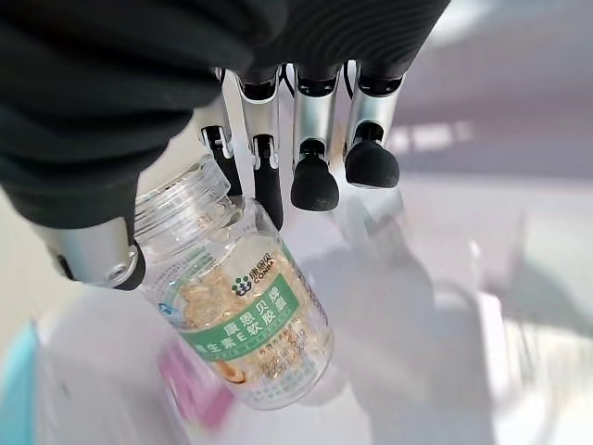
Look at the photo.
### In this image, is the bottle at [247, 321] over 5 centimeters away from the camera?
Yes

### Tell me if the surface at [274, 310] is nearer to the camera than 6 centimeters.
No

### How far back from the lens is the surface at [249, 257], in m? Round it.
0.08 meters

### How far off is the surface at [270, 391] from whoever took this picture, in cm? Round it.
9 centimeters

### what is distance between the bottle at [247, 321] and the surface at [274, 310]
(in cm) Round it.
1 centimeter

